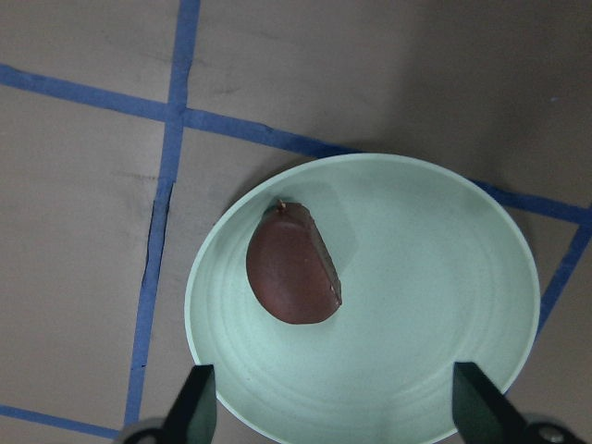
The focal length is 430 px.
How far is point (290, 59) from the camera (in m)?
0.220
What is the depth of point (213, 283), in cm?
25.1
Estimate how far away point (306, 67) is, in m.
0.221
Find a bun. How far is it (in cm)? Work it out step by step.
Location: (291, 275)
Opposite edges: (263, 212), (314, 323)
Size in pixels = sqrt((314 - 263)**2 + (323 - 212)**2) = 122 px
Physical size ~ 6.4 cm
Depth = focal length * physical size / size in pixels = 430 * 6.4 / 122 = 22.6 cm
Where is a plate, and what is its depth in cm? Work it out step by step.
Location: (435, 277)
Opposite edges: (185, 298), (539, 298)
Size in pixels = 539 - 185 = 354 px
Physical size ~ 19.5 cm
Depth = focal length * physical size / size in pixels = 430 * 19.5 / 354 = 23.7 cm
